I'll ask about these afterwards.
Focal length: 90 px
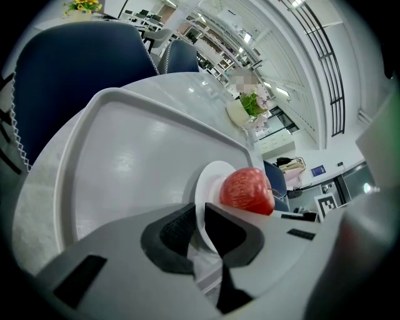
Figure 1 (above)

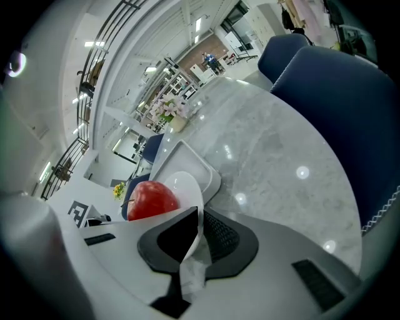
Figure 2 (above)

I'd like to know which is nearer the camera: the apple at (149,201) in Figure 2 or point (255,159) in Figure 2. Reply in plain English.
The apple at (149,201) in Figure 2 is closer to the camera.
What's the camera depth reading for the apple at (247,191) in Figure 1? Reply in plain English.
0.111m or so.
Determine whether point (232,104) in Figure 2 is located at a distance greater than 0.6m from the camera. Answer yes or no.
No
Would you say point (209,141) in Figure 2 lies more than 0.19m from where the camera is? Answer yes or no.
Yes
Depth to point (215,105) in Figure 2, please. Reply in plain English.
Approximately 0.364m.
